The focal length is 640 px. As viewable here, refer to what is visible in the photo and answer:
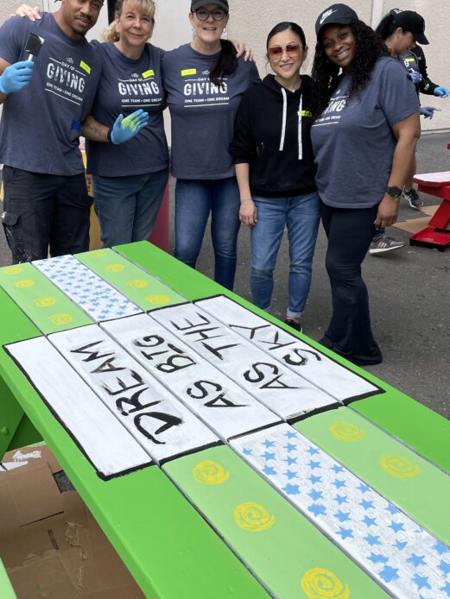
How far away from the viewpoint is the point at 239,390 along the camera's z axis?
1.42 metres

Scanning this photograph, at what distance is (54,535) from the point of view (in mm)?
2051

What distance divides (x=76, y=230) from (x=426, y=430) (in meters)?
2.15

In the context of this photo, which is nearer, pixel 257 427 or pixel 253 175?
pixel 257 427

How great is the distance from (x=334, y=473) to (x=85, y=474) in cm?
44

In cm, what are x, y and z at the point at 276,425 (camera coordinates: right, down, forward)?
(10, 25, 130)

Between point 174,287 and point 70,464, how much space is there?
3.04ft

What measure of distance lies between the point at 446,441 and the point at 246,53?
243cm

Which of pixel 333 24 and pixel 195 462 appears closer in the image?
pixel 195 462

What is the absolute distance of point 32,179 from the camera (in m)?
2.79

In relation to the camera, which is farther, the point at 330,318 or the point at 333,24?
the point at 330,318

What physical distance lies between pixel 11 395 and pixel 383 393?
1.13 metres

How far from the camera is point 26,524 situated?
209cm

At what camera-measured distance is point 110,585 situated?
6.09 ft

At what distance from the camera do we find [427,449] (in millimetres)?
1247

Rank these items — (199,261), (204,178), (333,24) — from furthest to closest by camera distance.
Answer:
(199,261) > (204,178) > (333,24)

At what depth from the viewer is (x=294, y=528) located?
1.03 metres

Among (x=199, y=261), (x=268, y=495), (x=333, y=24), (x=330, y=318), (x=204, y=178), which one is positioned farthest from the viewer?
(x=199, y=261)

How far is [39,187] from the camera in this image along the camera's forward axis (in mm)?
2815

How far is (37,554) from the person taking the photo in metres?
1.97

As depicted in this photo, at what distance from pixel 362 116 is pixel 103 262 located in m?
1.27

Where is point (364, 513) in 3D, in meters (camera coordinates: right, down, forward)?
(0.23, 0.35, 1.06)

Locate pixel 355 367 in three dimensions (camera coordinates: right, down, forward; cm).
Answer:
(31, 16, 155)
